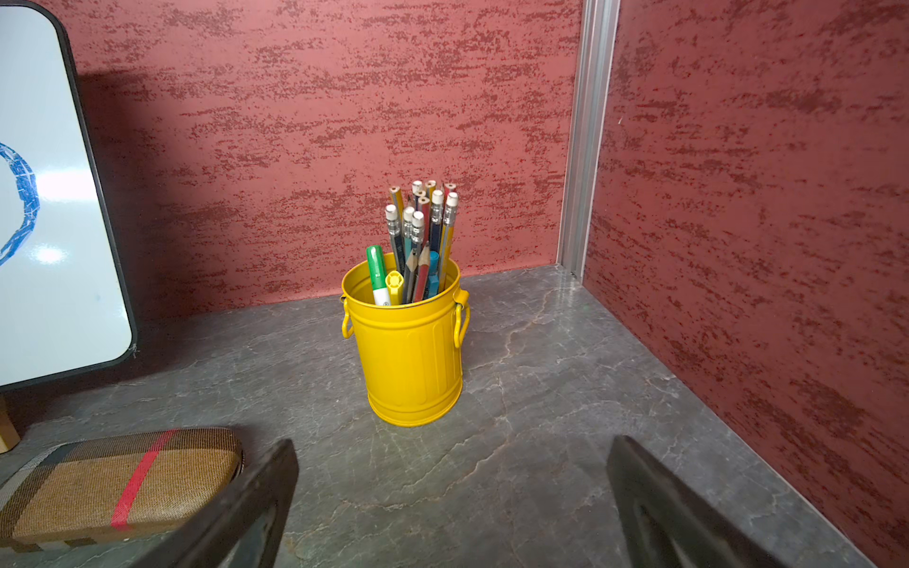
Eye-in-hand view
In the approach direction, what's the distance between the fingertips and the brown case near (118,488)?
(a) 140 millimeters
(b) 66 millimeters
(b) 66 millimeters
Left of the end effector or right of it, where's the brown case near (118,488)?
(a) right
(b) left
(b) left
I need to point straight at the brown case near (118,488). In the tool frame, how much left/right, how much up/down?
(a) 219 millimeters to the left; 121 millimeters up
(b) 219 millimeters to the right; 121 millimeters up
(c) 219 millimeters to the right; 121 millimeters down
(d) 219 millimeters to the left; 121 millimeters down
(d) 219 millimeters to the left; 121 millimeters down
